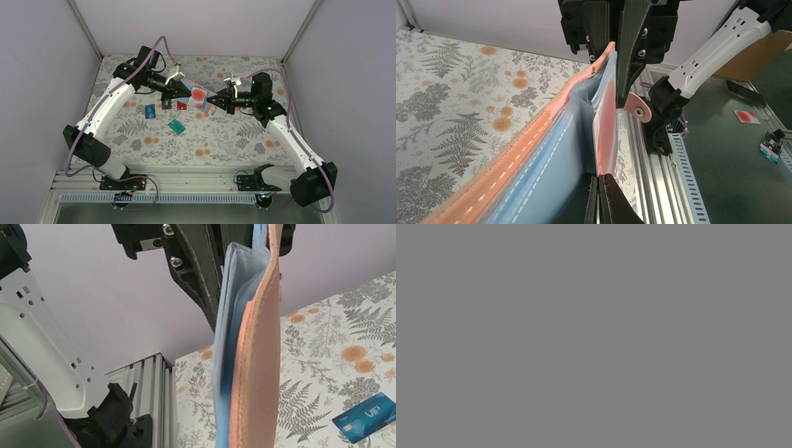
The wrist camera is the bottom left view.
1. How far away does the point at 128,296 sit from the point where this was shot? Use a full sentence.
The point at 128,296 lies at roughly 77.6 centimeters from the camera.
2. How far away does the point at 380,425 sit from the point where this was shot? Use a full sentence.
The point at 380,425 lies at roughly 45.1 centimeters from the camera.
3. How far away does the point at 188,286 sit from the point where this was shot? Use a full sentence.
The point at 188,286 lies at roughly 17.6 centimeters from the camera.
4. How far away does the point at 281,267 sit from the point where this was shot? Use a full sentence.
The point at 281,267 lies at roughly 76.0 centimeters from the camera.
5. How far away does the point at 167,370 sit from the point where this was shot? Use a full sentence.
The point at 167,370 lies at roughly 81.5 centimeters from the camera.
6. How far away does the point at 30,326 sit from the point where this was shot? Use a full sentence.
The point at 30,326 lies at roughly 41.2 centimeters from the camera.
